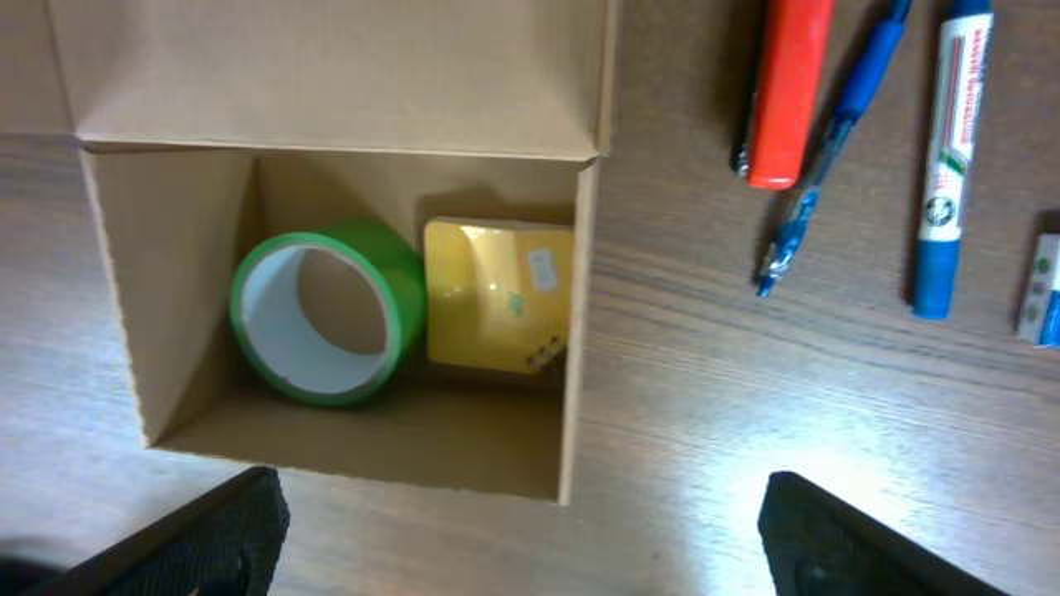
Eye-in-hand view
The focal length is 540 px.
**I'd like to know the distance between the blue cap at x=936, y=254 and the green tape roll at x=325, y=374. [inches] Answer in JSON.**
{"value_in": 12.2}

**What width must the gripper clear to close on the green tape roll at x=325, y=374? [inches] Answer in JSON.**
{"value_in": 3.8}

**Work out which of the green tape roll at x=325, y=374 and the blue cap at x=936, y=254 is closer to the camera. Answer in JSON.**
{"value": "blue cap"}

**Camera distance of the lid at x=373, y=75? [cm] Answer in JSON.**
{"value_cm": 17.6}

